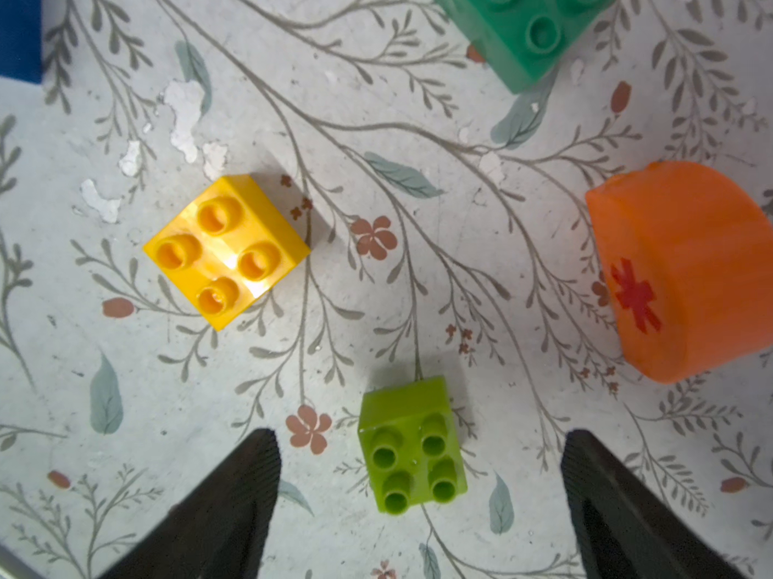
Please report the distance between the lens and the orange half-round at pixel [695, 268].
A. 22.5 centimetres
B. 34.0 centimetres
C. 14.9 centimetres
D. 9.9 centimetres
D. 9.9 centimetres
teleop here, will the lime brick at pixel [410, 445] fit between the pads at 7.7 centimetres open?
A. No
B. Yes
B. Yes
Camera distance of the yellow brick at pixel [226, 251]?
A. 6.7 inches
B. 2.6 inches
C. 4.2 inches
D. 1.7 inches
C. 4.2 inches
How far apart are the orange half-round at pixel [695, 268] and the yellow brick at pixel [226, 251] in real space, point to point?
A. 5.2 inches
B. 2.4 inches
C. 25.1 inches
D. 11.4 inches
A. 5.2 inches
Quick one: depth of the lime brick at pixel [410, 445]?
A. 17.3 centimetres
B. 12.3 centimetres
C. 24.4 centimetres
B. 12.3 centimetres
